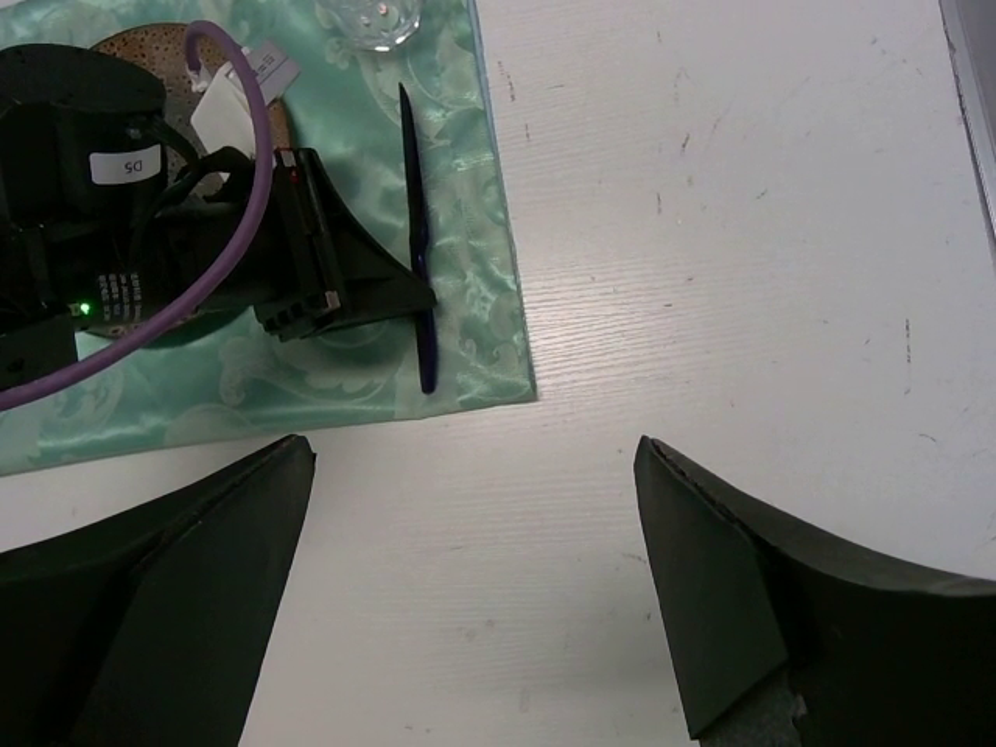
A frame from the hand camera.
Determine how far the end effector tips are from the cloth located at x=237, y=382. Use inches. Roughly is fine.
13

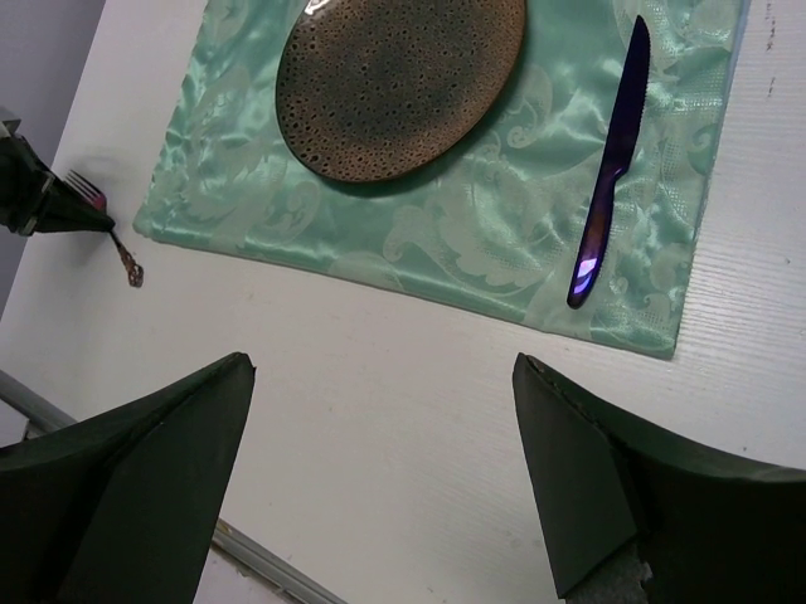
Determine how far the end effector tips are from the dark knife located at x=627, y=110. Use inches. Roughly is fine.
12

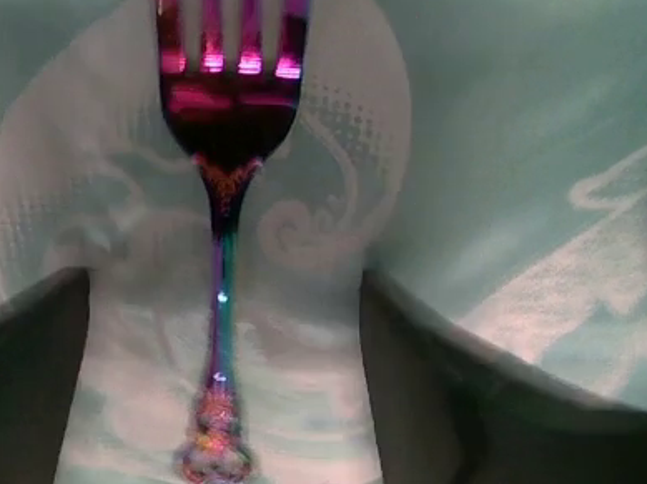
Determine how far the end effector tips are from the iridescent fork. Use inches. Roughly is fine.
2

